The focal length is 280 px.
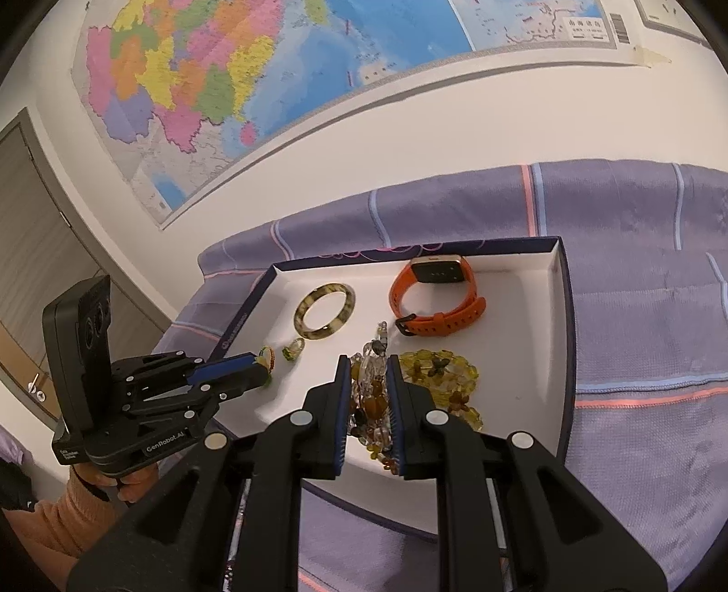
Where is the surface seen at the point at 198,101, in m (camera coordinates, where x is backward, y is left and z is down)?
(-0.267, 0.230, -0.267)

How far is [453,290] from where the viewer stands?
0.21m

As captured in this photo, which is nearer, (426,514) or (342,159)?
(426,514)

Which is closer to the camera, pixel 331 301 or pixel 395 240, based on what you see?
pixel 331 301

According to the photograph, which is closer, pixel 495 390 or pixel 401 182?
pixel 495 390

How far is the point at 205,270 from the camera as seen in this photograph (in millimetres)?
571

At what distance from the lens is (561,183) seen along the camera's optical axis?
186 mm

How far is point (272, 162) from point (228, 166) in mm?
91

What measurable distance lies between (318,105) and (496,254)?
228 millimetres

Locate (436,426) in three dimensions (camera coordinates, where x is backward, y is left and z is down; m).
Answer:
(-0.073, -0.021, 0.038)

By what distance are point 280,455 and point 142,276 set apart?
1.54 m

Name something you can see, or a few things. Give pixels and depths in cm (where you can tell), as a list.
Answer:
- mottled bangle (325, 310)
- door (40, 255)
- green beaded ring (293, 351)
- orange watch (437, 296): 21.1 cm

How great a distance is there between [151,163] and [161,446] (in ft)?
1.86

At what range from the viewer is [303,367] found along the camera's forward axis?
8.99 inches

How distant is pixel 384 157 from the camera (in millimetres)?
268

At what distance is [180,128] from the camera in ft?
1.03

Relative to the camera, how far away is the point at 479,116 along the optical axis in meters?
0.20

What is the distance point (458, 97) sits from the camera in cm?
19.1
